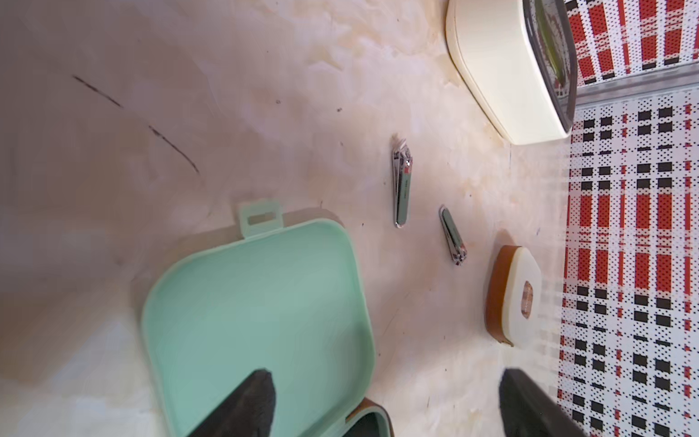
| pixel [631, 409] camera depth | 54.8 centimetres. |
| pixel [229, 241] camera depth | 14.7 centimetres. |
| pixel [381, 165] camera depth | 21.4 centimetres. |
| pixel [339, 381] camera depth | 19.0 centimetres. |
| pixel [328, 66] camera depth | 18.1 centimetres. |
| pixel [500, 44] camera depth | 23.2 centimetres. |
